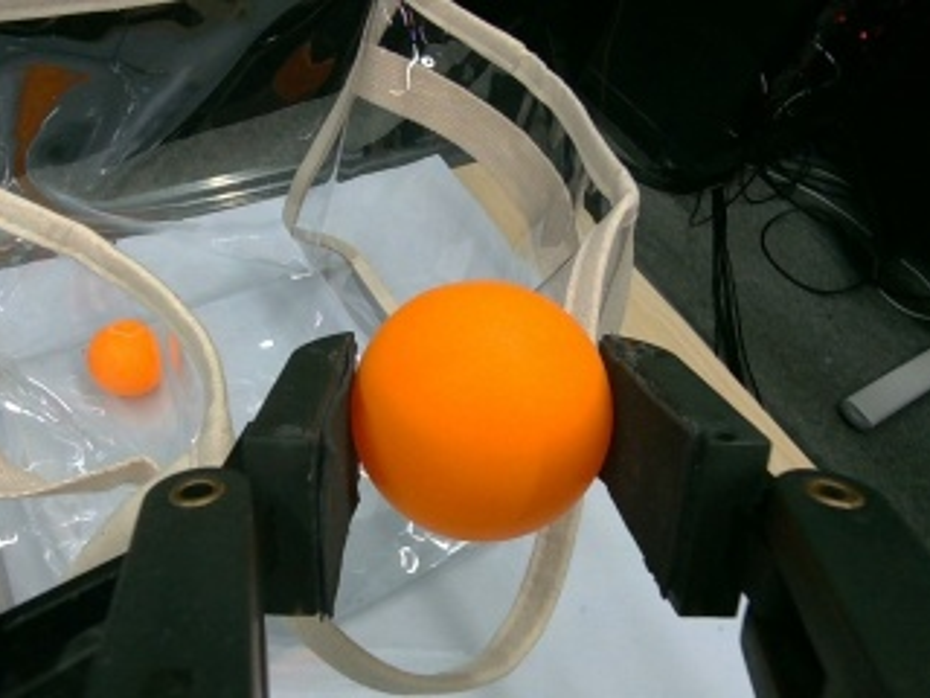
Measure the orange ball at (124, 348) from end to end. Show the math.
Physical size ≈ 3.9 cm
Edge pixels: (124, 321), (124, 396)
Size in the image = 396 - 321 = 75 px
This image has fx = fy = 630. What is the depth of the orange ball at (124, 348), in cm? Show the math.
Depth = focal length × physical size / size in the image = 630 × 3.9 / 75 = 32.8 cm
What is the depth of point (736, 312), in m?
1.345
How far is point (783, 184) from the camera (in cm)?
161.8
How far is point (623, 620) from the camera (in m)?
0.316
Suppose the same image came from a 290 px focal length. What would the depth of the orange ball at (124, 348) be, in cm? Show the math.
Depth = focal length × physical size / size in the image = 290 × 3.9 / 75 = 15.1 cm
